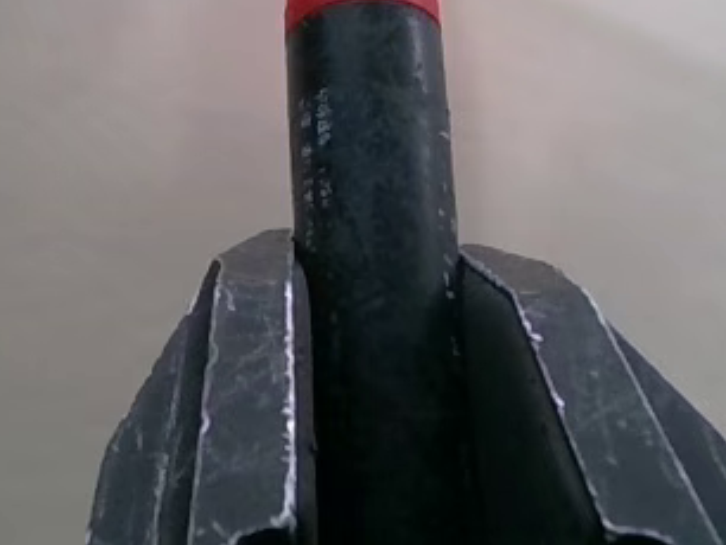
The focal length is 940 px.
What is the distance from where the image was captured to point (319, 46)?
3.77 inches

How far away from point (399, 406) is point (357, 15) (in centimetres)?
4.1

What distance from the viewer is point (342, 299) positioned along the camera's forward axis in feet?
0.282

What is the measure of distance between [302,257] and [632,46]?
6.2cm

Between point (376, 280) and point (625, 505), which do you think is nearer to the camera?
point (625, 505)

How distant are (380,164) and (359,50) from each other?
13 mm

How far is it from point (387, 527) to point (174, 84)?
62mm

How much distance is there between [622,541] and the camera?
0.061 metres

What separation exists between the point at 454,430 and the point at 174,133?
53mm

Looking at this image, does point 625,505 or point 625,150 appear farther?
point 625,150

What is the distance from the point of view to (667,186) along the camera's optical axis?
4.74 inches

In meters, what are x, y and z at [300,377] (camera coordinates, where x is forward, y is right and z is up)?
(0.069, -0.005, -0.008)

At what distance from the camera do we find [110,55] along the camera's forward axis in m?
0.114

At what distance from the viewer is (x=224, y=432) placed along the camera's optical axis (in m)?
0.064

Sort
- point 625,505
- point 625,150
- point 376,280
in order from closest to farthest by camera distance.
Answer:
point 625,505 < point 376,280 < point 625,150

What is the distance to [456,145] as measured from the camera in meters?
0.116

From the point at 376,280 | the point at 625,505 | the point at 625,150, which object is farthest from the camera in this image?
the point at 625,150

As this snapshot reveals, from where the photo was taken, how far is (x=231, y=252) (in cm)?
8.7

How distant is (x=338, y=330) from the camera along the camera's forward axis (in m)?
0.085

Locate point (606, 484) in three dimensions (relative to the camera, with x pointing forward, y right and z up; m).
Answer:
(0.063, 0.015, -0.013)

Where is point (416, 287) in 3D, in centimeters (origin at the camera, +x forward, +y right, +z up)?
(8.6, 0.5, -0.1)

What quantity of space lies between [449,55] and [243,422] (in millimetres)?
70

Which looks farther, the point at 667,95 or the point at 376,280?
the point at 667,95
